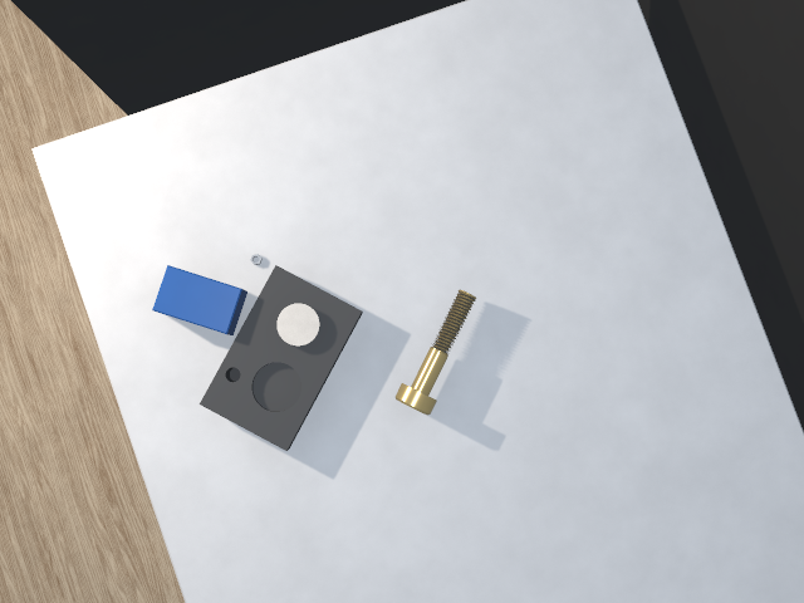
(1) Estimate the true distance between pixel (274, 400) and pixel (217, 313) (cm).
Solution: 9.9 centimeters
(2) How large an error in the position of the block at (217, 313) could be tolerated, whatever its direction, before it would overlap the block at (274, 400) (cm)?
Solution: 0.7 centimeters
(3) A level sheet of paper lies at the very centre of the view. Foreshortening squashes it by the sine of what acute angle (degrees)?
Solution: 86 deg
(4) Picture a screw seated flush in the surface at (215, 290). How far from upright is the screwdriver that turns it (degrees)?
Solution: 0 deg
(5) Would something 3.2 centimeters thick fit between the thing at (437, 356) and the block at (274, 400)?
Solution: yes
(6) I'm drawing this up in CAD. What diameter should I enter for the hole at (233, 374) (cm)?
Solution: 1.4 centimeters
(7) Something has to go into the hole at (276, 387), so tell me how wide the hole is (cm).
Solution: 4.7 centimeters
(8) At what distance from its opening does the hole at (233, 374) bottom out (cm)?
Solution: 2.3 centimeters
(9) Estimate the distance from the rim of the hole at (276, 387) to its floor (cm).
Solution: 0.6 centimeters
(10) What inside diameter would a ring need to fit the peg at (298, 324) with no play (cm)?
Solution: 4.1 centimeters
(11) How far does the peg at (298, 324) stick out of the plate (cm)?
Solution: 0.9 centimeters
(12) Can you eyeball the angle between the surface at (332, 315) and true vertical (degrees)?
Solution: 90 deg
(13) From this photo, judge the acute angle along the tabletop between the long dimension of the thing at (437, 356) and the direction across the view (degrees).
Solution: 64 deg
